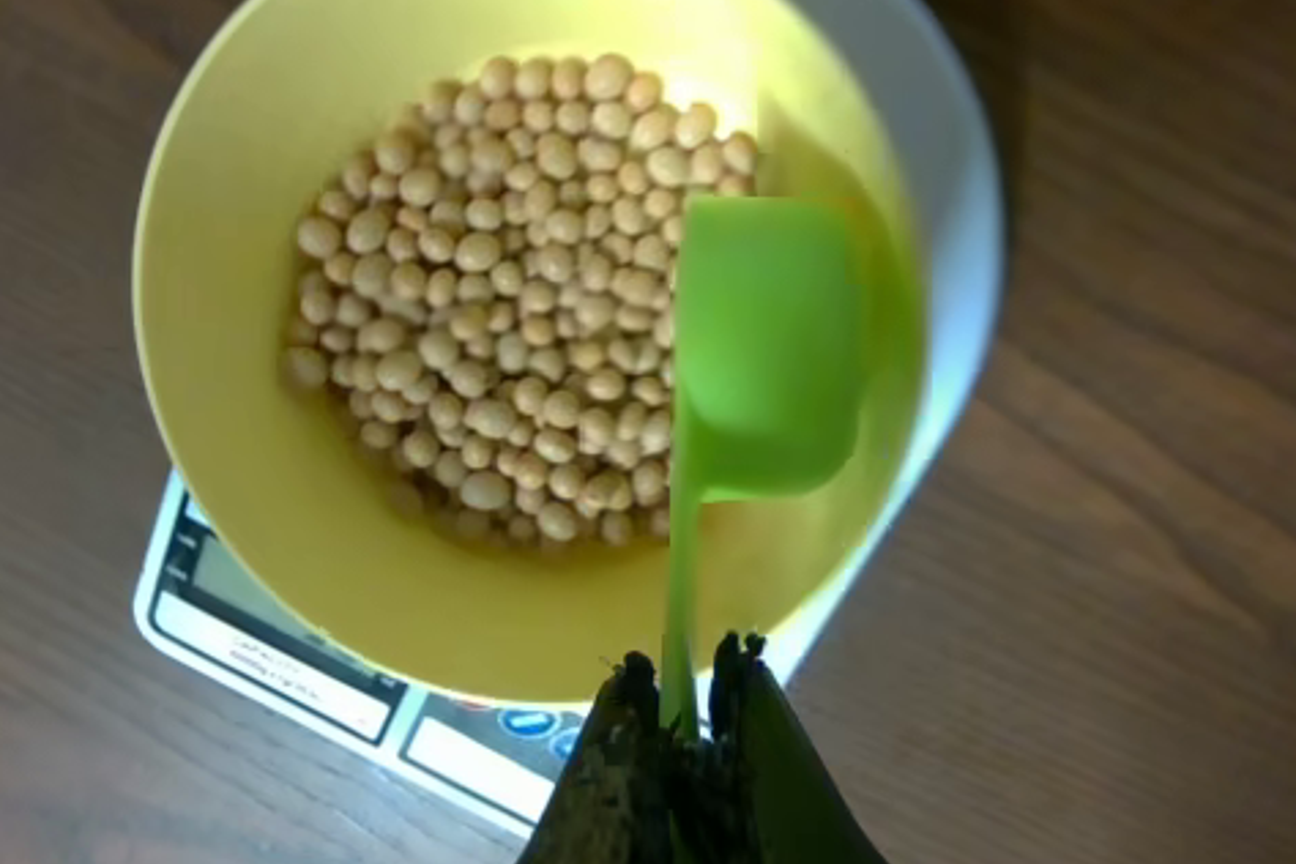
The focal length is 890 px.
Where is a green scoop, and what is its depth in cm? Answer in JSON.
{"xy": [766, 345], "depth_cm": 11.2}
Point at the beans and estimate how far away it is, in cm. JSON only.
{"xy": [509, 321], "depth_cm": 16.2}
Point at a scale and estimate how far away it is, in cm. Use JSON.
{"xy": [958, 184], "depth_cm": 16.0}
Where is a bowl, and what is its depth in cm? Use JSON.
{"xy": [209, 184], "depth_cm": 13.5}
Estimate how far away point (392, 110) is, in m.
0.153
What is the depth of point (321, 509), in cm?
15.6
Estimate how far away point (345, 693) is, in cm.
22.2
